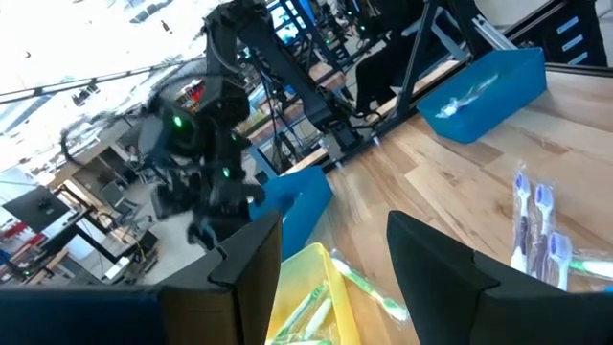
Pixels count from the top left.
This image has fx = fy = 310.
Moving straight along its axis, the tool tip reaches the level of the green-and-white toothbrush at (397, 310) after 17.7 cm.
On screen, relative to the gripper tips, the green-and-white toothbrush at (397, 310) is lower.
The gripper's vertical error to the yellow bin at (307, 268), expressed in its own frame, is 23.5 cm down.
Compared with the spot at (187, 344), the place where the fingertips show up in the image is higher.
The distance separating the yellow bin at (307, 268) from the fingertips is 37.5 cm.
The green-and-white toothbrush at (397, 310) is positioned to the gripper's right.
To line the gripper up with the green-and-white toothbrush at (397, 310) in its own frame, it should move 8.9 cm right and 20.6 cm down.
